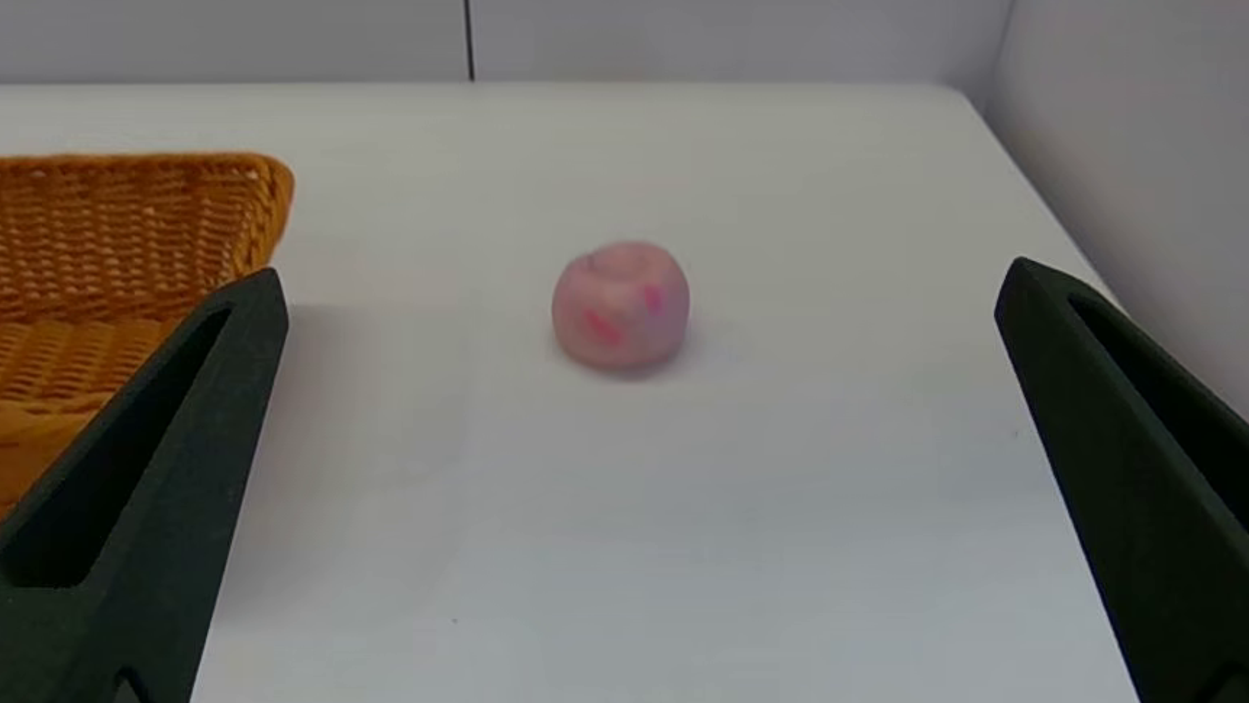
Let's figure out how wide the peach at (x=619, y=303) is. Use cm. 6 cm
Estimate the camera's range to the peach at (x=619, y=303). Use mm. 407 mm
